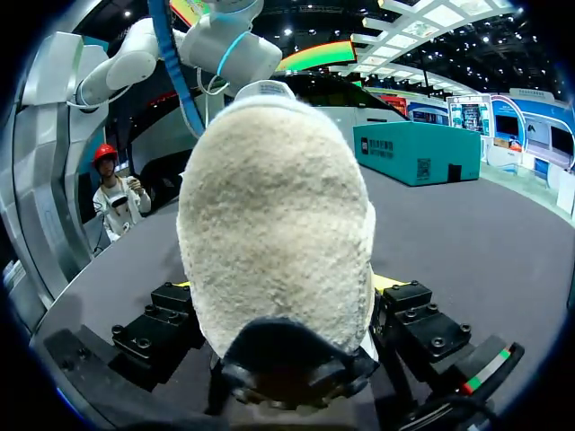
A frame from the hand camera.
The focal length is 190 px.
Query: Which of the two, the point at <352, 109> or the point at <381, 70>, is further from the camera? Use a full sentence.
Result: Out of the point at <352, 109> and the point at <381, 70>, the one further from the camera is the point at <381, 70>.
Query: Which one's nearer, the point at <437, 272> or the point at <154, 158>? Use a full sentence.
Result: Of the two, the point at <437, 272> and the point at <154, 158>, the one nearest the camera is the point at <437, 272>.
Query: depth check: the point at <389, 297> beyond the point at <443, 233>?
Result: no
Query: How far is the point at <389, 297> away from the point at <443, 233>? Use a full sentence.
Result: Taking depth into account, the point at <389, 297> and the point at <443, 233> are 18 cm apart.
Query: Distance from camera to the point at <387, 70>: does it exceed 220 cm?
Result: yes
